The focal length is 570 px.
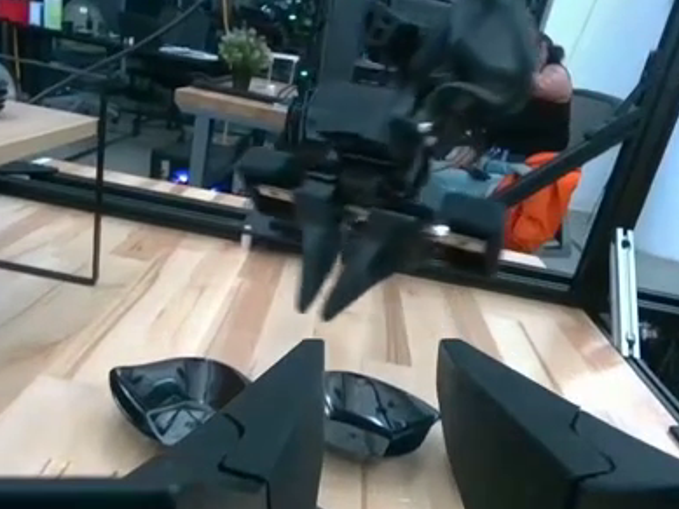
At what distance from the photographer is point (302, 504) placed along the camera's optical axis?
3.05 inches

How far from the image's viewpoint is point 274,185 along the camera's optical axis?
0.360m

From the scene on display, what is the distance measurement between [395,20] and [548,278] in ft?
1.621

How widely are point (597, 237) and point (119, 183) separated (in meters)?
0.602

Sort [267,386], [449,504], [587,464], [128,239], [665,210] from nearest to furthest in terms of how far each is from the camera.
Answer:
[587,464] < [267,386] < [449,504] < [128,239] < [665,210]

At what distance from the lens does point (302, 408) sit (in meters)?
0.076

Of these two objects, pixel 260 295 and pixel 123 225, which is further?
pixel 123 225

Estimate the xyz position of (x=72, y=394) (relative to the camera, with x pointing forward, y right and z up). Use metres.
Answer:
(0.364, -0.174, -0.092)

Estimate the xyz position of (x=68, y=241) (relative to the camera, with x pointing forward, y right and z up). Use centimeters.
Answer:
(58.7, -28.3, 1.4)

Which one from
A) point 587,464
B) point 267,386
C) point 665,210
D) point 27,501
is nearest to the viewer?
point 27,501

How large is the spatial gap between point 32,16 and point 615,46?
12.378 feet

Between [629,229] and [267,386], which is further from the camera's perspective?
[629,229]

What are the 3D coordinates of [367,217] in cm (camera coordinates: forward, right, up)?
(34.4, 1.7, 2.3)

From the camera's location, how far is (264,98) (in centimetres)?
205.4

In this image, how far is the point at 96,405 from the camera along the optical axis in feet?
1.180

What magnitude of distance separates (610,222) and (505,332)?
7.86 inches

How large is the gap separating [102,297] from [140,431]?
0.193 m

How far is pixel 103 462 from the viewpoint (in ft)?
1.032

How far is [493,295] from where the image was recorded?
677 mm

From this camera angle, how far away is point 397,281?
661 mm

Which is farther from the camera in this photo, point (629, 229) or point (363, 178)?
point (629, 229)

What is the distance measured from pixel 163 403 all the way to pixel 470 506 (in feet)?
0.936

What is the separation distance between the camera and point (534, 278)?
28.35 inches
